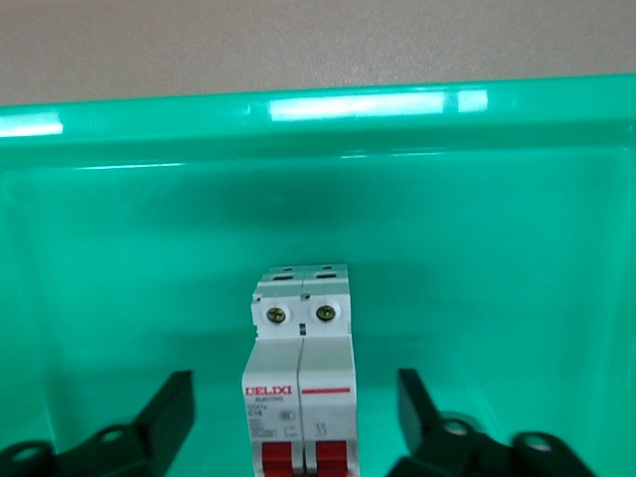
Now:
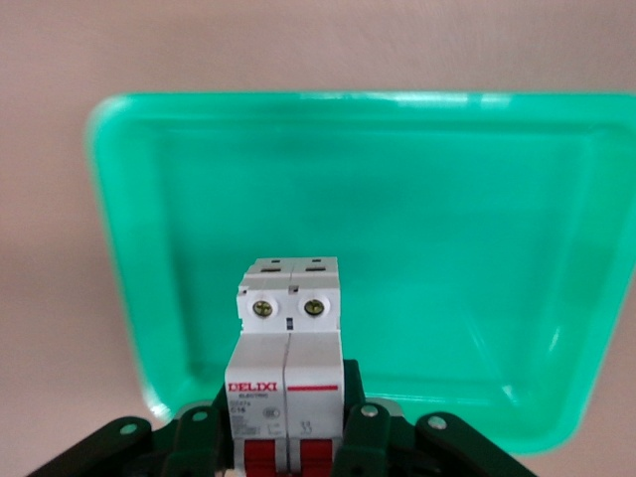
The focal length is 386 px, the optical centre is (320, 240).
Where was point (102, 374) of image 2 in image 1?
out of view
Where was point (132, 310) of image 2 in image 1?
out of view
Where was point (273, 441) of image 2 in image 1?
moved
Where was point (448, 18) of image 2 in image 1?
out of view
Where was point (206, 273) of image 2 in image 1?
[92, 376]
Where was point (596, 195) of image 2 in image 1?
out of view
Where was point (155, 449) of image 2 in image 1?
on the gripper
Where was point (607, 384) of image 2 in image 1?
out of view
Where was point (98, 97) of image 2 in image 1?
out of view
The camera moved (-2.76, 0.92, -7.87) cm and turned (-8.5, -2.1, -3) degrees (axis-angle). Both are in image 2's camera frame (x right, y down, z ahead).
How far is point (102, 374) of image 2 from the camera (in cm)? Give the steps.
Match in image 1: out of view, so can't triangulate
Depth ≈ 33.8 cm
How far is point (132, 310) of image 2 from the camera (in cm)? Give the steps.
Match in image 1: out of view, so can't triangulate
Depth ≈ 27.3 cm
